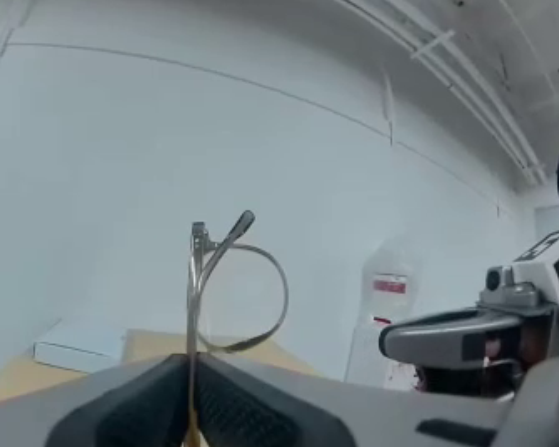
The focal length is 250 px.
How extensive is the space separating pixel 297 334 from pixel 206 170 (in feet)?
3.186

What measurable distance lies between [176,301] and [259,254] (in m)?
0.461

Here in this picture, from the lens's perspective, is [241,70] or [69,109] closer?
[69,109]

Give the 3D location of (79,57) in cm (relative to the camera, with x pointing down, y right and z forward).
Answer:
(-87.9, -92.6, 85.0)

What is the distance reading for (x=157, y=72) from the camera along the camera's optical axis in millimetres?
1067

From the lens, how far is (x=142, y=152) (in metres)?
0.991

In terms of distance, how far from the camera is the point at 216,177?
1168 millimetres

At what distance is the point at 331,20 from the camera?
1851mm

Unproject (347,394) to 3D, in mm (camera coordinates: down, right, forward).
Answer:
(57, 27, 81)

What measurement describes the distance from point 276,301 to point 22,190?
1.318 metres

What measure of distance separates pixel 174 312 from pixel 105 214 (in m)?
0.536

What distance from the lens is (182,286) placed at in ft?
3.386

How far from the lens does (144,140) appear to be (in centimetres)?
100.0

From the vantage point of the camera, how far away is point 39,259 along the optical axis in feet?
2.311

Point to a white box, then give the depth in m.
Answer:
(79, 346), 0.484 m

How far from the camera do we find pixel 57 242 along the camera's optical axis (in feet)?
2.477

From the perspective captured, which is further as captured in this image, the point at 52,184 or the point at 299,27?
the point at 299,27

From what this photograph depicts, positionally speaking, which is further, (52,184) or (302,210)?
(302,210)
